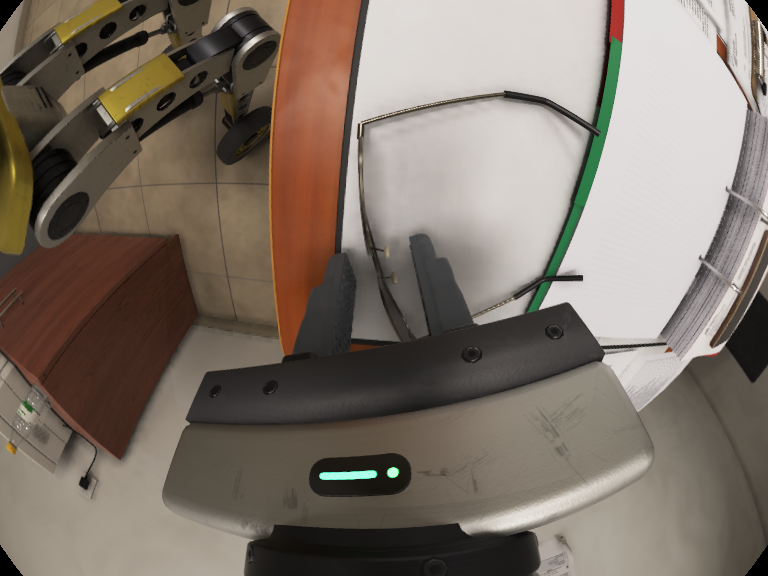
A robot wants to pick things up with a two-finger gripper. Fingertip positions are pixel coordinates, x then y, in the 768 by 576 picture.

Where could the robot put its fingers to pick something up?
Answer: [[446, 78], [458, 125]]

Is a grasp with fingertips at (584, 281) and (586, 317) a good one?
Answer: No

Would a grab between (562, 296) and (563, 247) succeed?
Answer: Yes

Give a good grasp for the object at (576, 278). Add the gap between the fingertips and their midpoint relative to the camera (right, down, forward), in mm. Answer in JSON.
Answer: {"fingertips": [[560, 259], [563, 288]], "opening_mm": 26, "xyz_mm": [121, -9, 163]}

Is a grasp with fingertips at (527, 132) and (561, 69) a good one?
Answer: No

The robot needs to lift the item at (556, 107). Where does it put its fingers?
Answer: [[559, 136], [578, 98]]

